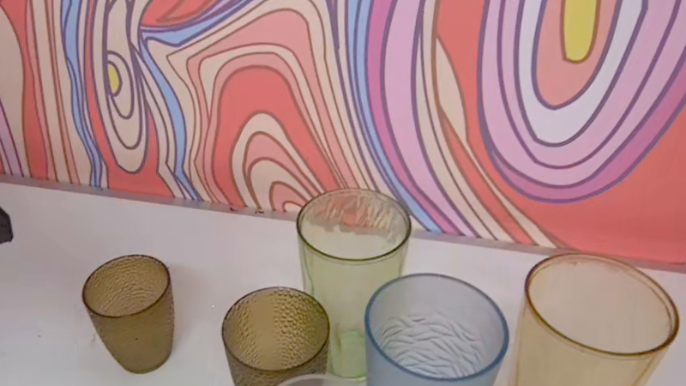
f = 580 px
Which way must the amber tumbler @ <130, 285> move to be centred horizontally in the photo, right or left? right
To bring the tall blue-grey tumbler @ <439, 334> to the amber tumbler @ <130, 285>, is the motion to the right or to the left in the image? left
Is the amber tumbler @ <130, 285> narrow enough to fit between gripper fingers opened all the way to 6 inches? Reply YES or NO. YES
